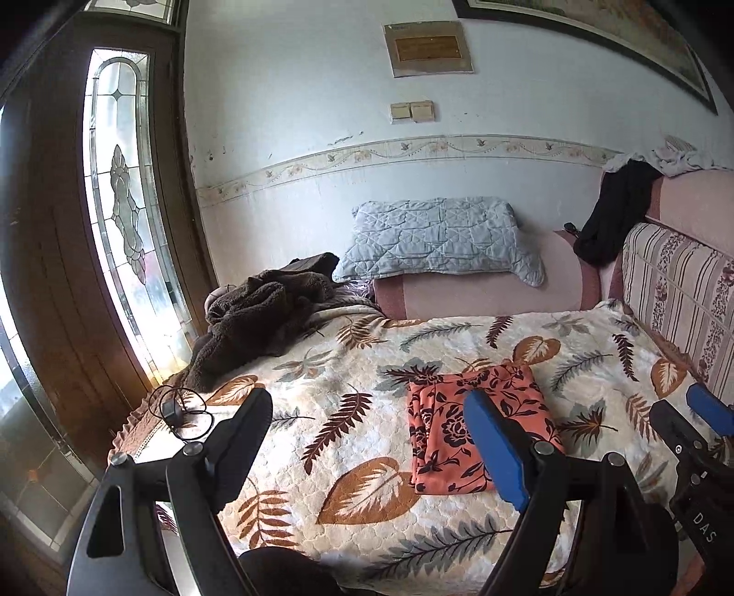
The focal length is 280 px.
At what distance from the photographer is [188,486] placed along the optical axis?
0.054 meters

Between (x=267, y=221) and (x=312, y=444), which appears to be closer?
(x=312, y=444)

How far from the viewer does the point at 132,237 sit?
791 mm

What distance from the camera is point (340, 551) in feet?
0.923

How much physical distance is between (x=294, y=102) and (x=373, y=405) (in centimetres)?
120.1

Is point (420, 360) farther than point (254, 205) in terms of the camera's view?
No

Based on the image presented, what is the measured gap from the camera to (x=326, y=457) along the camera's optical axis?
0.426 m

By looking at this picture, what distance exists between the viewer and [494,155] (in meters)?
0.882

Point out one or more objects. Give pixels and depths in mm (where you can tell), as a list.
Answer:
- grey quilted pillow [436, 239]: 776 mm
- orange cloth [459, 436]: 384 mm
- black garment [615, 216]
- brown fleece garment [257, 317]: 735 mm
- striped cushion [679, 294]

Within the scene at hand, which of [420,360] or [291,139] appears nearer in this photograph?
[420,360]

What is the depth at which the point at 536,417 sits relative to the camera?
36.7 centimetres

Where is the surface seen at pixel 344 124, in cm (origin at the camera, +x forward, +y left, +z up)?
(94.6, 8.6, 76.8)

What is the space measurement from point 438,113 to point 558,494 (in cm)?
118.1

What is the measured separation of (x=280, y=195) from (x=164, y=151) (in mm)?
629

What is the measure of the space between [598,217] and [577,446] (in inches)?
33.04

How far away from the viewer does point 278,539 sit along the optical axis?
0.974 ft

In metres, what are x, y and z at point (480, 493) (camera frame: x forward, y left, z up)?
(0.323, -0.165, -0.258)

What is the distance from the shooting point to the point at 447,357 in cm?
65.5
